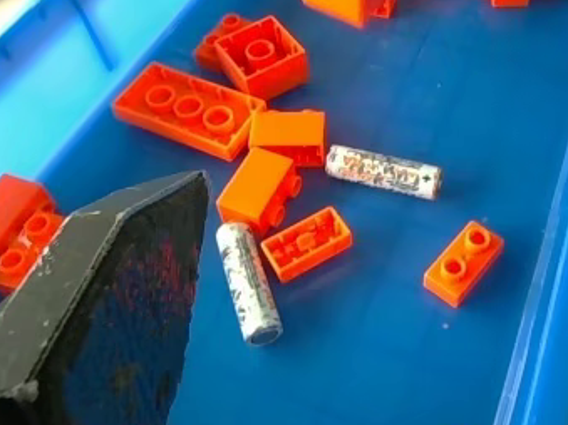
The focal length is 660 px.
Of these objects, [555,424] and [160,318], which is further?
[555,424]

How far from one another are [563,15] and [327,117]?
5.18 inches

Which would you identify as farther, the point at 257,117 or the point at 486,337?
the point at 257,117

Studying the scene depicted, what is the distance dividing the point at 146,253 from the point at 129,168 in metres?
0.213

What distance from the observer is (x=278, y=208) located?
0.835 feet

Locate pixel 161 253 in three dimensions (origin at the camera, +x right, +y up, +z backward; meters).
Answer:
(-0.015, -0.005, -0.085)

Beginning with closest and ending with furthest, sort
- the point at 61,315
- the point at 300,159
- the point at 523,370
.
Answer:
1. the point at 61,315
2. the point at 523,370
3. the point at 300,159

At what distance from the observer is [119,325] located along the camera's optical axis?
0.073 m

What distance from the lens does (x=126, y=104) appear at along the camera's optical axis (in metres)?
0.296

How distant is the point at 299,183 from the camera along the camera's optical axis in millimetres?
264

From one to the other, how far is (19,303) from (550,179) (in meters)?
0.228

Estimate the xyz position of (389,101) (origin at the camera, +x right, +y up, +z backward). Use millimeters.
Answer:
(47, 50, -289)

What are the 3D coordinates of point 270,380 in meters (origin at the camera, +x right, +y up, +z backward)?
(-0.004, -0.056, -0.227)

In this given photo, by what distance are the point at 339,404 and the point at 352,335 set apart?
0.078 feet

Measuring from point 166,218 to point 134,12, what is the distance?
0.250 meters

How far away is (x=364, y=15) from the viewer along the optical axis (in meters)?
0.273

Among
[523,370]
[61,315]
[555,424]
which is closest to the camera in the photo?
[61,315]

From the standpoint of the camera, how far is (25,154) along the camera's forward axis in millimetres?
283

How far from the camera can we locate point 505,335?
8.72 inches

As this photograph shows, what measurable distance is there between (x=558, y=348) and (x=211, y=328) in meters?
0.121

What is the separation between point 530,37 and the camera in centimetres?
29.9

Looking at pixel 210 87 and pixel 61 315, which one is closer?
pixel 61 315

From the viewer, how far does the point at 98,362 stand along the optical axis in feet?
0.227
